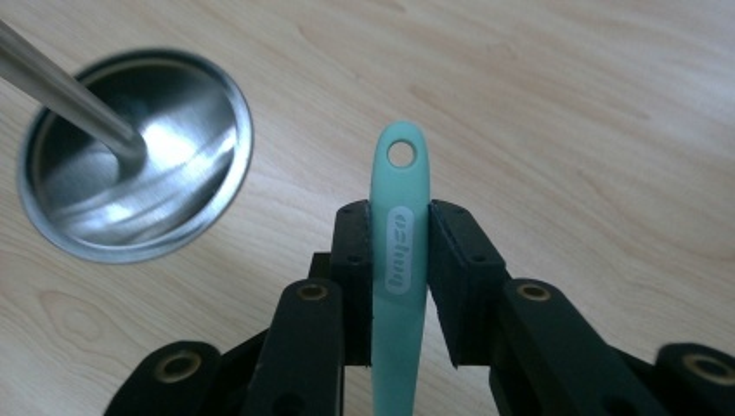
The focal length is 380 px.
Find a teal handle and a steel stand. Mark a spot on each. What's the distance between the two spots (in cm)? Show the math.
Teal handle: pixel (399, 260), depth: about 10.4 cm
Steel stand: pixel (134, 189), depth: about 23.0 cm
Gap across the image: about 15.4 cm
Depth gap = 23.0 - 10.4 = 12.6 cm
Straight-line distance = sqrt(gap across the image^2 + depth gap^2) = sqrt(15.4^2 + 12.6^2) = 19.9 cm
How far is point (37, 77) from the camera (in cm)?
16.6
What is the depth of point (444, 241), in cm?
8.8
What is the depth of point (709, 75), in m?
0.246
